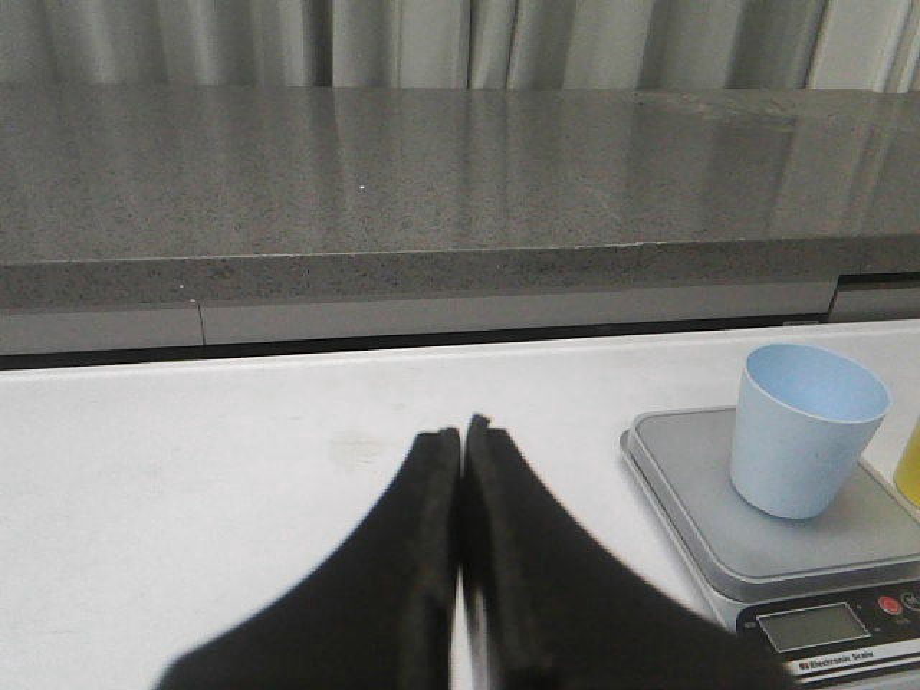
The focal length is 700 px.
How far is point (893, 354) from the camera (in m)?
0.648
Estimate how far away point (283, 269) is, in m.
0.571
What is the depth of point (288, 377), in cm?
58.3
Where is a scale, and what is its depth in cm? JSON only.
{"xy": [805, 534], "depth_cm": 40.7}
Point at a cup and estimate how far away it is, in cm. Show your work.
Pixel: (804, 447)
Opposite edges: (790, 518), (824, 348)
Size in pixels = √((824 - 790)² + (518 - 348)²) = 173 px
True size ≈ 10.1 cm
Depth = focal length · true size / size in pixels = 700 · 10.1 / 173 = 40.9 cm
